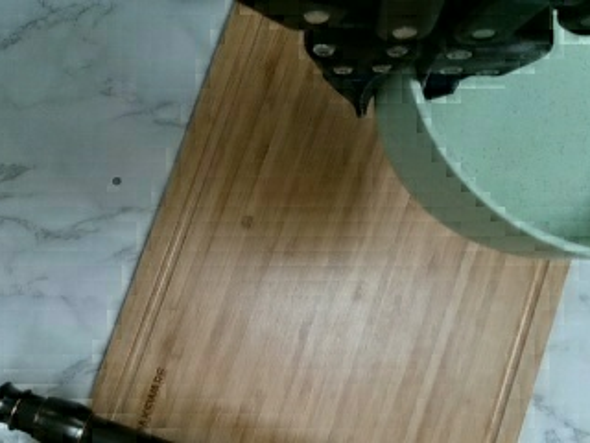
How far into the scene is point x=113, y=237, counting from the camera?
about 41.8 centimetres
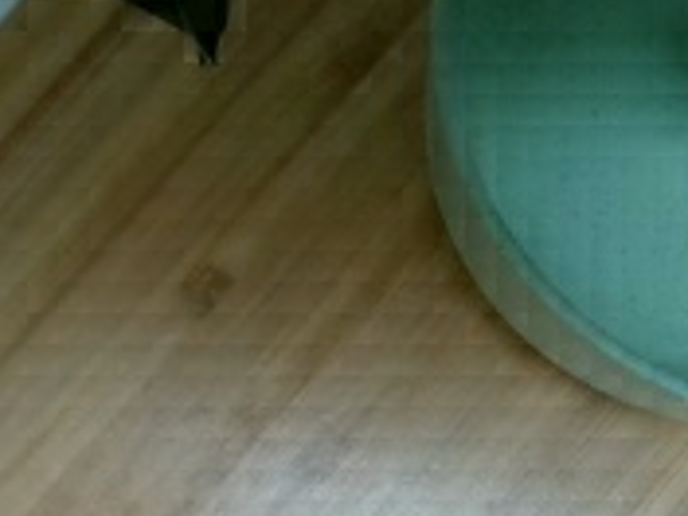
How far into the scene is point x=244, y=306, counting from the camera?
about 22.2 centimetres
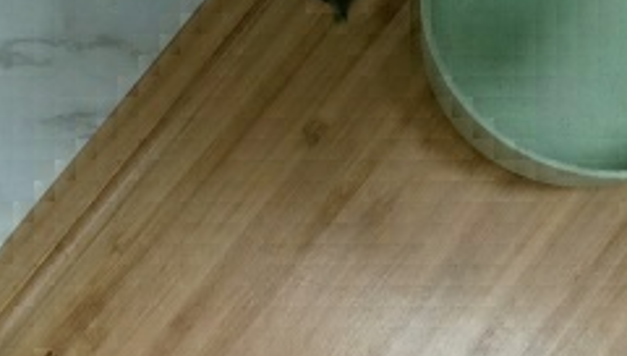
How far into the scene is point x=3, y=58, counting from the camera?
about 32.4 centimetres
